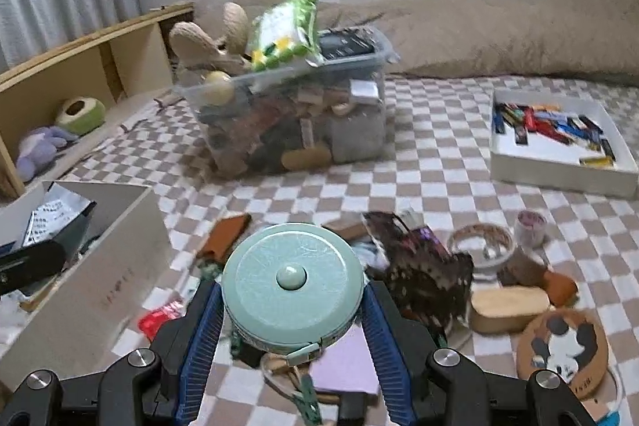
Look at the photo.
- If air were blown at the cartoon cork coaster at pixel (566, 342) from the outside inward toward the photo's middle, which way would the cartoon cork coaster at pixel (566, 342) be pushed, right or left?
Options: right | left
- left
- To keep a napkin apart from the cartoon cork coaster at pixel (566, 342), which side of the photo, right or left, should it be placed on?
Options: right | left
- left
